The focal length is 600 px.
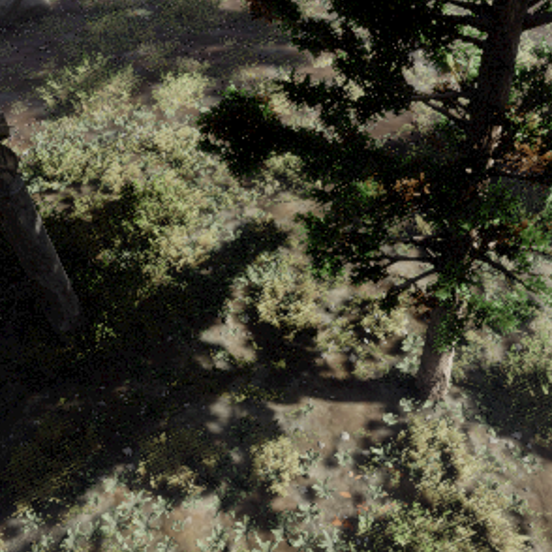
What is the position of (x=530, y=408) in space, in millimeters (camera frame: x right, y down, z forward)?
(3168, 1657, 7542)

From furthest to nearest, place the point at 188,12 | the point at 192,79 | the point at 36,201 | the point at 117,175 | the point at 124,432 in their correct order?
the point at 188,12 > the point at 192,79 > the point at 117,175 > the point at 36,201 > the point at 124,432

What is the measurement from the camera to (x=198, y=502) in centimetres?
648

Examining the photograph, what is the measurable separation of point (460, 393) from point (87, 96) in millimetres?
9448

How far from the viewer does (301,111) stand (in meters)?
12.8

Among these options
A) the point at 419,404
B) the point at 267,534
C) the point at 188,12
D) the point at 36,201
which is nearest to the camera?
the point at 267,534

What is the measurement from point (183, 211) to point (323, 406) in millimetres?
4109

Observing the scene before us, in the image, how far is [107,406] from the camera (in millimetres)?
7443

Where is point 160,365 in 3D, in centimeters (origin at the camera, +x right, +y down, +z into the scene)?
(-153, 118, 791)

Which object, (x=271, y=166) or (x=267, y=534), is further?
(x=271, y=166)

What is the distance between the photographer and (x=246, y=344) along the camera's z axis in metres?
8.21

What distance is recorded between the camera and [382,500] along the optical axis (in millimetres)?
6781

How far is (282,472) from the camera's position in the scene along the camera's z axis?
22.4 ft

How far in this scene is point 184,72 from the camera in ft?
42.0

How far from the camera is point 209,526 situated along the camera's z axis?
20.9 ft

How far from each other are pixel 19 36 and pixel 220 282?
1033 centimetres

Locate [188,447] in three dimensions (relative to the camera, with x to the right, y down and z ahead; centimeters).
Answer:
(-102, 200, 694)

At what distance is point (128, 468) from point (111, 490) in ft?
1.06

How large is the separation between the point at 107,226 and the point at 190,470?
4573 mm

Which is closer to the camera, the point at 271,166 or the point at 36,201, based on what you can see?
the point at 36,201

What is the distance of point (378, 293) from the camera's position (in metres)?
8.80

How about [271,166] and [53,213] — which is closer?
[53,213]

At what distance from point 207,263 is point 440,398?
3.97 m
